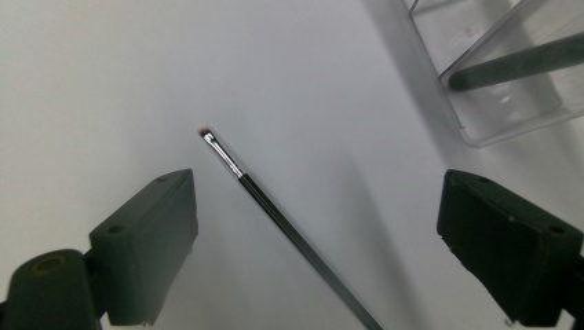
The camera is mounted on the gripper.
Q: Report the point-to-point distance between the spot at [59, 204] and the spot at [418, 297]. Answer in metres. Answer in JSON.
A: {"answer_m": 0.197}
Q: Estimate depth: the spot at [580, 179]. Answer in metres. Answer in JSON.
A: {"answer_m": 0.154}
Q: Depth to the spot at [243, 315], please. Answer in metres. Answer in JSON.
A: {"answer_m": 0.152}
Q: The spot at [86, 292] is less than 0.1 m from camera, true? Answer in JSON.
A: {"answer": true}
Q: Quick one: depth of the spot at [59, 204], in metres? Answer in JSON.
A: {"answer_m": 0.164}
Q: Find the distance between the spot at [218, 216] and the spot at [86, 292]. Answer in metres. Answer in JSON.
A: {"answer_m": 0.107}
